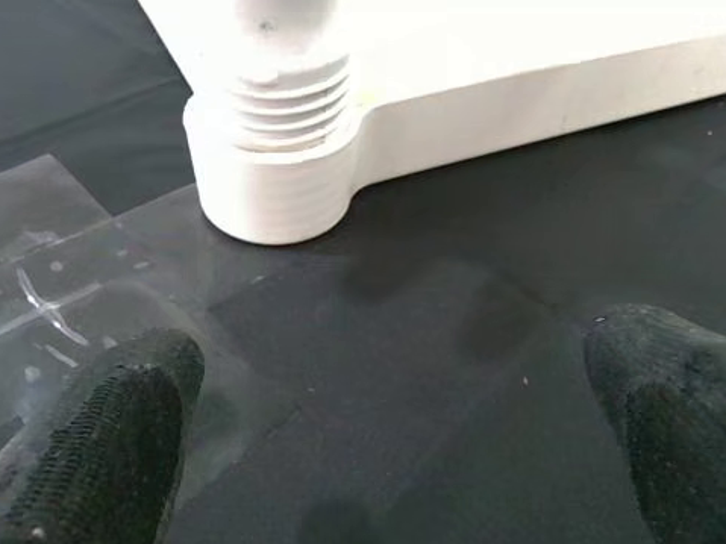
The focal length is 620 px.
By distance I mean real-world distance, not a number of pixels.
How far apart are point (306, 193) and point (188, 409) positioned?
11.8 cm

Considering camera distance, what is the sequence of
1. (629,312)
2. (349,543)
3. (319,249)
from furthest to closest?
(319,249) → (349,543) → (629,312)

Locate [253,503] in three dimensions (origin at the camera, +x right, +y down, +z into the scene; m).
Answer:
(-0.028, 0.059, 0.156)

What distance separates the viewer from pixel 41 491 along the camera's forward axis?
61 millimetres

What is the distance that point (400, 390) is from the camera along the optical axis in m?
0.185

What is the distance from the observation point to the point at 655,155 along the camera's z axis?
27.5 centimetres

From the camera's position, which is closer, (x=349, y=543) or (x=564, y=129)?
(x=349, y=543)

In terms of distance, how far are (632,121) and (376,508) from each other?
0.221m

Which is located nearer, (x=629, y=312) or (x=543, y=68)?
(x=629, y=312)

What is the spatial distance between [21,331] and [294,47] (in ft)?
0.378

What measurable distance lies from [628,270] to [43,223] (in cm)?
20.9

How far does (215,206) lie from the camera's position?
209 millimetres

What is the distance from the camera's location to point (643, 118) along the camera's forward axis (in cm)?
29.2

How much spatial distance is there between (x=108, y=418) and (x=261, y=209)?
13.5 centimetres

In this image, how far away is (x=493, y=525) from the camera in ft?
0.528

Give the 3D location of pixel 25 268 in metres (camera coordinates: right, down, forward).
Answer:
(-0.110, -0.001, 0.201)

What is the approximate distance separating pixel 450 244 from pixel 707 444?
0.158m

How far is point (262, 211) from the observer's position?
201mm

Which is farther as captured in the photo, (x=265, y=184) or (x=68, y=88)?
(x=68, y=88)

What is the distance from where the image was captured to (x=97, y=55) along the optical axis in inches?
11.53

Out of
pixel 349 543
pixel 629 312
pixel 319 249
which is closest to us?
pixel 629 312

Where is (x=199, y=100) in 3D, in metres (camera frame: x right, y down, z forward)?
(-0.051, -0.053, 0.193)

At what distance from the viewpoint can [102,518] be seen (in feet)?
0.214
